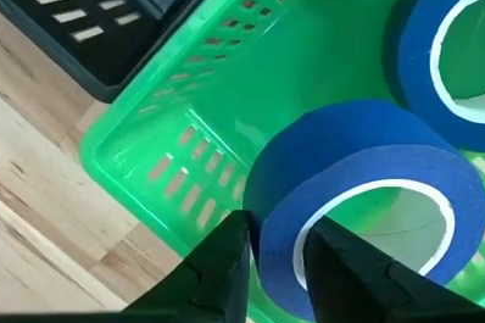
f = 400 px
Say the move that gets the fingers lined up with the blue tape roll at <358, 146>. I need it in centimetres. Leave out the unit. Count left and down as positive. (-1.4, -2.9)
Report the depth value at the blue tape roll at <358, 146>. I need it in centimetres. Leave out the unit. 8.3
